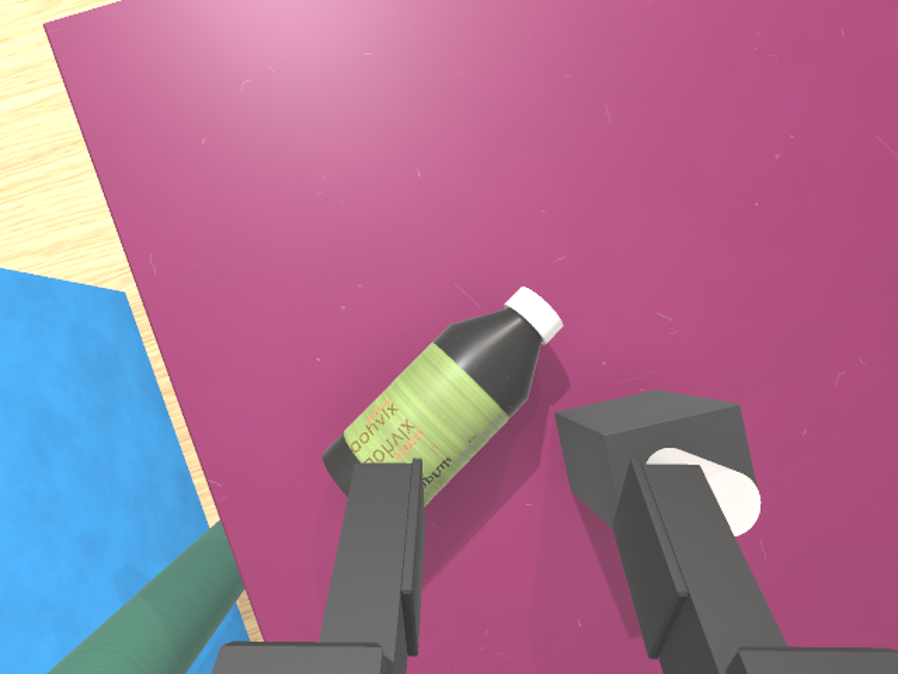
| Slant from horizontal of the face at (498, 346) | 32 deg |
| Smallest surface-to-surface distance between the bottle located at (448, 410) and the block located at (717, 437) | 2.5 cm |
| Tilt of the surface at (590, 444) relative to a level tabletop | 90 deg |
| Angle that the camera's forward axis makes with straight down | 4 deg |
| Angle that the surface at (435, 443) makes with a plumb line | 78 deg |
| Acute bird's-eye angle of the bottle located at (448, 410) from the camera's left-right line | 45 deg |
